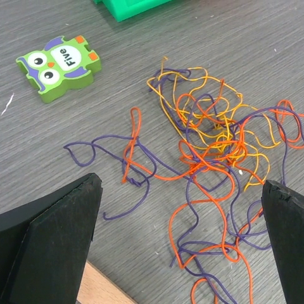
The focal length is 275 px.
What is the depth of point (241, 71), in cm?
32.6
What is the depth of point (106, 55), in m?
0.303
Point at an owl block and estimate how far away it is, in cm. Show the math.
Pixel: (59, 66)
Edges: (30, 82), (93, 50)
Apparent size = sqrt((93 - 30)^2 + (82 - 50)^2) = 71 px
Actual size: about 6.9 cm
Distance = focal length * actual size / apparent size = 275 * 6.9 / 71 = 26.7 cm
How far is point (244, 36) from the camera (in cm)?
34.6
